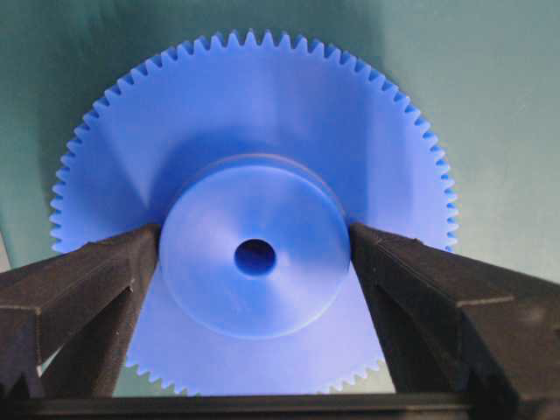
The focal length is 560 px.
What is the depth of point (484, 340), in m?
0.087
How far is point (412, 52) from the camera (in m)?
0.171
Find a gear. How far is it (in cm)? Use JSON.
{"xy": [251, 146], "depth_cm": 16.4}
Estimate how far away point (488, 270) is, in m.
0.109
